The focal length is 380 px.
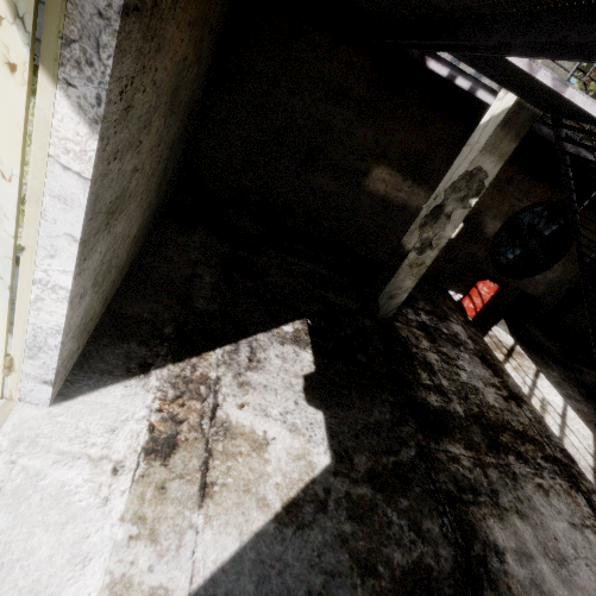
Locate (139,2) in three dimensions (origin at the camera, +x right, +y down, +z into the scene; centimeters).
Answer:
(-83, -154, 195)

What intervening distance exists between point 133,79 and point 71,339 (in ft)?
6.84

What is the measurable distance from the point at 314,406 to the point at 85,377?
2.51m

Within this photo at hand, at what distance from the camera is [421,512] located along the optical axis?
13.4 feet

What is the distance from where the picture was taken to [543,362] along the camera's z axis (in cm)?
929

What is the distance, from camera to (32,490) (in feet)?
8.77

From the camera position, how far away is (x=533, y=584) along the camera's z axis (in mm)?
3991

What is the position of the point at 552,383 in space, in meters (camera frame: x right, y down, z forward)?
(5.57, 1.87, 8.48)

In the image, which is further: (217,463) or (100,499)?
(217,463)

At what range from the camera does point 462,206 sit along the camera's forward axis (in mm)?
5993

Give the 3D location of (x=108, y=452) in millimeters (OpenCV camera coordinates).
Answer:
(-1555, 1268, 3109)

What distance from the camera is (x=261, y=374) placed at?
15.2 feet

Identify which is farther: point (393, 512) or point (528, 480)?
point (528, 480)

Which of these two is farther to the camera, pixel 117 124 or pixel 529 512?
pixel 529 512

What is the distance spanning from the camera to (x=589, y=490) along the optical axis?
5.81 metres

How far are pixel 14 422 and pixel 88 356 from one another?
89cm

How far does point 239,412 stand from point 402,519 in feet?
6.45

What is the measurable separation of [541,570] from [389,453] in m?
1.92

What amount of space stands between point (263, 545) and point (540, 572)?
3.20m

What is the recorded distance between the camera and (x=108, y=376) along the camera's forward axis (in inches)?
144

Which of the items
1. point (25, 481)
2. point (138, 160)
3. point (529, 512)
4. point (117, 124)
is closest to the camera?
point (117, 124)

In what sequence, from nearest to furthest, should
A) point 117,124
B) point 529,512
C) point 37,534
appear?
point 117,124 → point 37,534 → point 529,512

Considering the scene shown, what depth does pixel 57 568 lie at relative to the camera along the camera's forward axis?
7.92 feet
